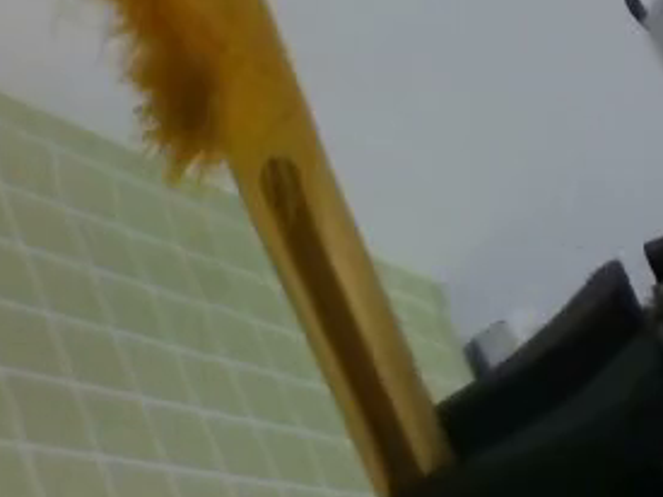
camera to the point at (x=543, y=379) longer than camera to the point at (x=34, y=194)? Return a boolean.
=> false
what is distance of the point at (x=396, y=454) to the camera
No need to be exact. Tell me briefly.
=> The depth is 13 inches.
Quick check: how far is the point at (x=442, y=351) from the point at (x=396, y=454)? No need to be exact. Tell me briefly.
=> My estimate is 26 inches.
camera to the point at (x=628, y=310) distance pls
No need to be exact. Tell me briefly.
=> It's roughly 13 inches from the lens.
